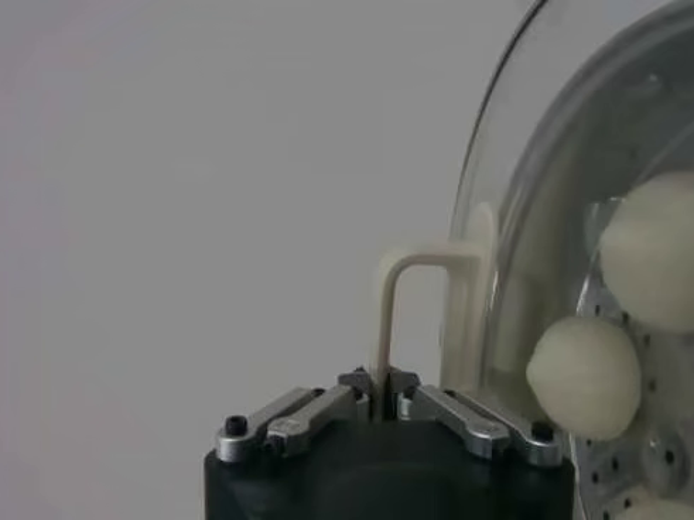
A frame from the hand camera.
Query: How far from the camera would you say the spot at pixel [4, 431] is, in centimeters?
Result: around 50.1 cm
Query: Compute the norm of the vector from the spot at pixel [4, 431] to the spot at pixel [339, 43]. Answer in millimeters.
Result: around 543 mm
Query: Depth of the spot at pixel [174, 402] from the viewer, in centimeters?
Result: around 50.3 cm
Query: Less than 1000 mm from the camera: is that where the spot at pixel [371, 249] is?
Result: yes
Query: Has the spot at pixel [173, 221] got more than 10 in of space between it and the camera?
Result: yes
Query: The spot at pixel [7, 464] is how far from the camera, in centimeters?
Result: around 50.4 cm
